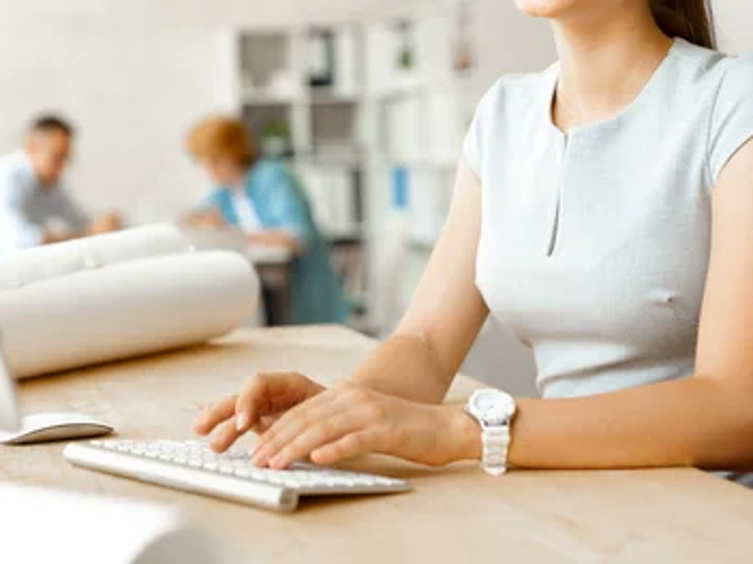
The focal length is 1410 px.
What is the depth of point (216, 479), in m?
1.06
